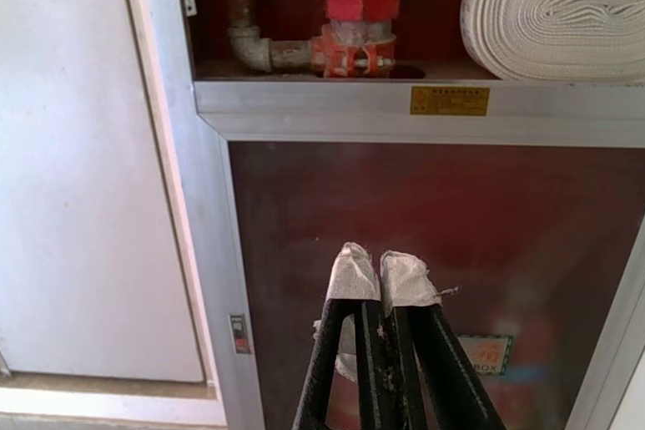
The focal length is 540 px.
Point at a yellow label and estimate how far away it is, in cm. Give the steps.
Position in the image: (450, 100)
Edge pixels: (410, 100), (487, 101)
Apparent size = √((487 − 410)² + (101 − 100)²) = 77 px
Real size ≈ 9.2 cm
Distance from the camera = focal length × real size ÷ apparent size = 540 × 9.2 ÷ 77 = 64.5 cm
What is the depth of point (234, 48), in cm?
69.8
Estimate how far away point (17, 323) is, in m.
1.250
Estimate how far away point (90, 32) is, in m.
0.844
